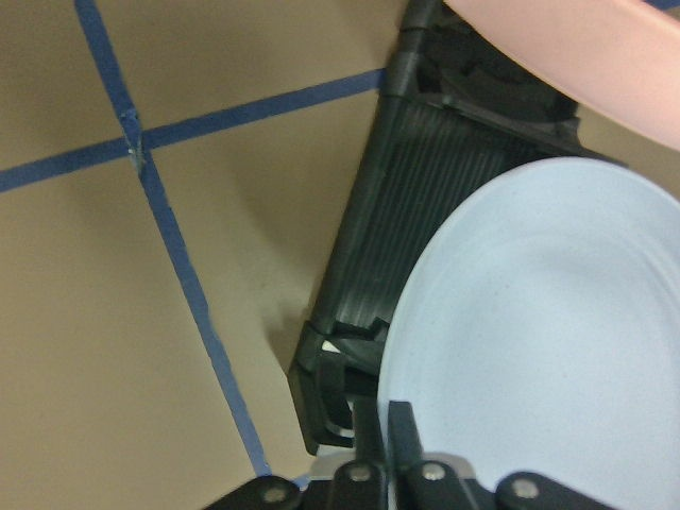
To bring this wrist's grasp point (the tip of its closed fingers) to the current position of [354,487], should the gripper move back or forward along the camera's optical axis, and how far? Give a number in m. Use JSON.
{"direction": "back", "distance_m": 0.052}

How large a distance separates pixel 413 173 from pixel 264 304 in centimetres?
11.2

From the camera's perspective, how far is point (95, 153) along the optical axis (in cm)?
24.3

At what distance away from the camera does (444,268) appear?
193 millimetres

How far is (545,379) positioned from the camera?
0.213 m

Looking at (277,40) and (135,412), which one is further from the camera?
(135,412)

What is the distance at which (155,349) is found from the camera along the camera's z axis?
0.903ft

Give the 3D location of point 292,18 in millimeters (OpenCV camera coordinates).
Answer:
(-25, -121, 251)

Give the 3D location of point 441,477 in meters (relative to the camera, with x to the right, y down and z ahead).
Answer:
(0.022, 0.050, 0.111)

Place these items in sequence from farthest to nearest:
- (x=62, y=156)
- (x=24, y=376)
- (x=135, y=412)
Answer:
(x=135, y=412), (x=24, y=376), (x=62, y=156)

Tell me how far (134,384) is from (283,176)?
14.3 cm

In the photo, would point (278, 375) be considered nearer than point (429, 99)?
No

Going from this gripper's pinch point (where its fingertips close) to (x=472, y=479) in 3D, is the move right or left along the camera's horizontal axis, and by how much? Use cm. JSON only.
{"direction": "right", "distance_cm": 1.9}

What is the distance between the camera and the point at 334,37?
0.258 metres

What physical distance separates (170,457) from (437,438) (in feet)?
0.576

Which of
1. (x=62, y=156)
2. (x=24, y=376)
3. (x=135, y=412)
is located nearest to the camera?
(x=62, y=156)

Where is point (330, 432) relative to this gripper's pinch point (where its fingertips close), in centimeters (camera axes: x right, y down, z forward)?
(-1.9, 3.4, 9.6)

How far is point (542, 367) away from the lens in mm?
213

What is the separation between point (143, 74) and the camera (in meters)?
0.240

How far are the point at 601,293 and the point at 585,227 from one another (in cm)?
3.2

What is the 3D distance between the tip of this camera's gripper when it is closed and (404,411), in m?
0.018

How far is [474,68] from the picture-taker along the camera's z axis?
26.0 centimetres

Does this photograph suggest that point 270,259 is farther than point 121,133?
Yes

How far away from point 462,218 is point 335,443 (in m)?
0.138

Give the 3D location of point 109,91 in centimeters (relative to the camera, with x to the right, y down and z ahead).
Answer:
(-11.3, -8.0, 23.8)

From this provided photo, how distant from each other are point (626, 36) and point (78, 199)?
0.239 meters

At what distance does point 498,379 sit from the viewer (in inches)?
8.19
